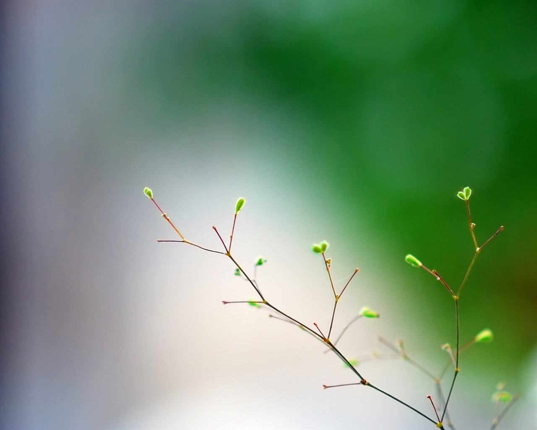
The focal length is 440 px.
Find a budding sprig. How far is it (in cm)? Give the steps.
Position in the image: (456, 296)
Edge pixels: (440, 420), (466, 186)
Apparent span = √((466 − 440)² + (420 − 186)²) = 235 px
Actual span ≈ 6.5 cm
Depth = focal length × actual span ÷ apparent span = 440 × 6.5 ÷ 235 = 12.2 cm
